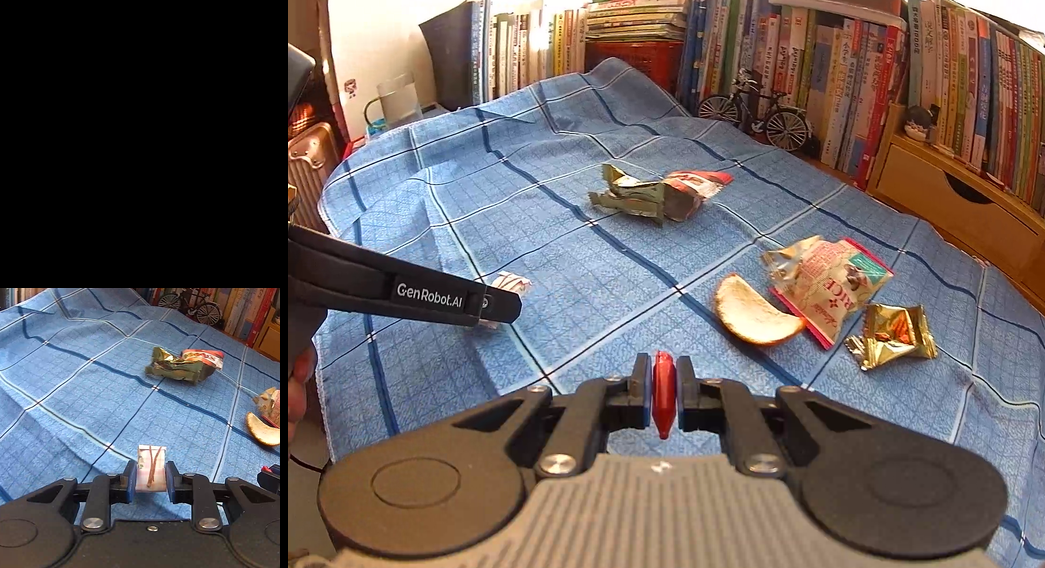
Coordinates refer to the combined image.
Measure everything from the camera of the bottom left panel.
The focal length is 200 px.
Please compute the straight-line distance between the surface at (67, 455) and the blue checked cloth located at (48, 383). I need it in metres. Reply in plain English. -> Between the surface at (67, 455) and the blue checked cloth located at (48, 383), the distance is 0.116 m.
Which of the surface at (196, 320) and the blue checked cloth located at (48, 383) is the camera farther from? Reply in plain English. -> Between the blue checked cloth located at (48, 383) and the surface at (196, 320), the one that lies farther from the camera is the surface at (196, 320).
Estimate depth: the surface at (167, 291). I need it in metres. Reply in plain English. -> Along the camera's viewing axis, the surface at (167, 291) is 0.435 m out.
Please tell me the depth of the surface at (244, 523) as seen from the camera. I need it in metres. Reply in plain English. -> The depth of the surface at (244, 523) is 0.055 m.
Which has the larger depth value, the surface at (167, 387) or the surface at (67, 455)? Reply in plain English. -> Of the surface at (167, 387) and the surface at (67, 455), the more remote from the camera is the surface at (167, 387).
